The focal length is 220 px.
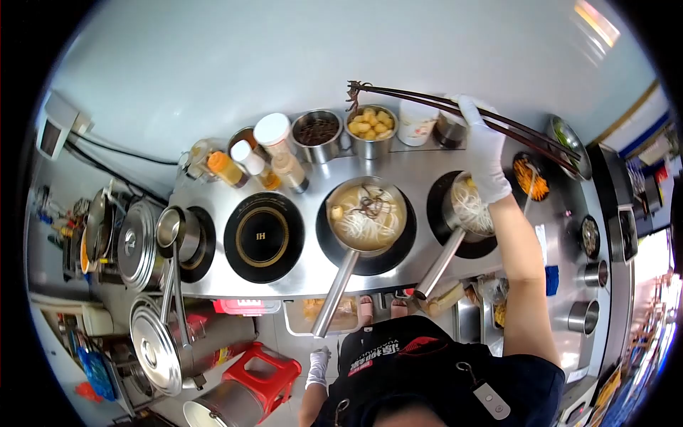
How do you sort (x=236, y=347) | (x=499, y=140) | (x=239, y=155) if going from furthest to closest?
(x=236, y=347), (x=239, y=155), (x=499, y=140)

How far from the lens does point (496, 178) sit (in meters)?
0.256

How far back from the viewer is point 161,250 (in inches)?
21.69

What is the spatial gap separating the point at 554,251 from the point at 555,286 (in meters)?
0.134

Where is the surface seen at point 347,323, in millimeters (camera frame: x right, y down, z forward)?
(-32, 430, 884)

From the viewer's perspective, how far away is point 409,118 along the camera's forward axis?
1.868ft

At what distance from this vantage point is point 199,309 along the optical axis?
3.066 ft

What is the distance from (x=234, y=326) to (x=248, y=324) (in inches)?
5.74

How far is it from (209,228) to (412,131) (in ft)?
2.435

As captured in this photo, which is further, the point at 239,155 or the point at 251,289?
the point at 251,289

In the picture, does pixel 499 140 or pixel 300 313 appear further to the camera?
pixel 300 313

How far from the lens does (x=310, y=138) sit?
62.8 centimetres

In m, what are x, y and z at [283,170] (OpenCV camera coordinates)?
(-0.180, -0.137, 0.520)

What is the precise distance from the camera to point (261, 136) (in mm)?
574

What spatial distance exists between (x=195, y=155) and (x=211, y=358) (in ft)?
2.918

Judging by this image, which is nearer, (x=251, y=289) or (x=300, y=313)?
(x=251, y=289)

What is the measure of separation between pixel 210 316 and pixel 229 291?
0.304 meters

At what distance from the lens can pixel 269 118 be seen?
1.856 feet

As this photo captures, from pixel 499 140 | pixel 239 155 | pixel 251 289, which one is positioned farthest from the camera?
pixel 251 289

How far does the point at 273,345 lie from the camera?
4.065 feet

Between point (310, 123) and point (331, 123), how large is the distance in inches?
2.60

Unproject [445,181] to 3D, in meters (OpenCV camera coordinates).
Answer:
(0.290, -0.139, 0.656)

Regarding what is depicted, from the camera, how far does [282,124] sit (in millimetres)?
575
